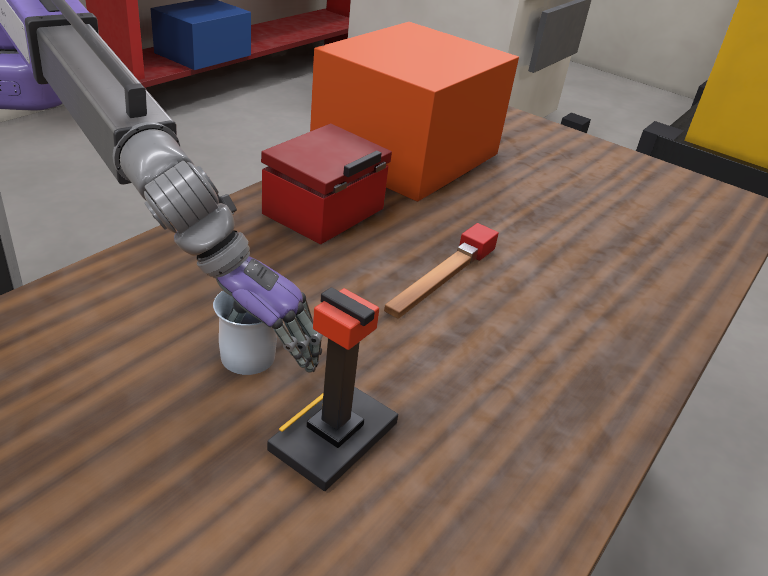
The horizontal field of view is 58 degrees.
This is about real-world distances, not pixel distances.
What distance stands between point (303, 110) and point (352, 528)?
323.0 cm

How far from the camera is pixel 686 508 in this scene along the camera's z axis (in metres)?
1.853

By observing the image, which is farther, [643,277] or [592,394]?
[643,277]

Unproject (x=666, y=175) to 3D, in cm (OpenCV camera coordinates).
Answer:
(63.7, -25.4, 157.2)

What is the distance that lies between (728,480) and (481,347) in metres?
1.323

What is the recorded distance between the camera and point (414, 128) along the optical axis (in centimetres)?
127.4

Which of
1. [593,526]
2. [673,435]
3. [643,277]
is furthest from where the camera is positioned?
[673,435]

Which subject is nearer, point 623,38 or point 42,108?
point 42,108

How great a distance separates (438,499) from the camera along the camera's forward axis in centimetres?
79.0

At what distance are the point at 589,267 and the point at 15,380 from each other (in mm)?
904

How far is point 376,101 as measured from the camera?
1.300 metres

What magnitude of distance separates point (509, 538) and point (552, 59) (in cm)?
299.3

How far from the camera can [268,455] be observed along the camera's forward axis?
0.813 metres

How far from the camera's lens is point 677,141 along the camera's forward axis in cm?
346.6

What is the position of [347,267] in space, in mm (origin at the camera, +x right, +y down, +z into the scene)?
(-60, -34, 1141)

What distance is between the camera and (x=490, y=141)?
4.922 ft

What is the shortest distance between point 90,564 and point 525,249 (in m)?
0.852

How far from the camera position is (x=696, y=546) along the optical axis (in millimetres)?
1760

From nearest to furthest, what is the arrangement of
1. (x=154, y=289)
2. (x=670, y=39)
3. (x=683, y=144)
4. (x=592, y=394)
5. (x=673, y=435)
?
(x=592, y=394) < (x=154, y=289) < (x=673, y=435) < (x=683, y=144) < (x=670, y=39)

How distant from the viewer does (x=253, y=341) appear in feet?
2.900

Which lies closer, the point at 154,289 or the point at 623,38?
the point at 154,289

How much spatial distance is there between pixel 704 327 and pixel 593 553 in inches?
20.14

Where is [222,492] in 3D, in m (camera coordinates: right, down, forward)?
(-0.177, 0.224, 0.766)
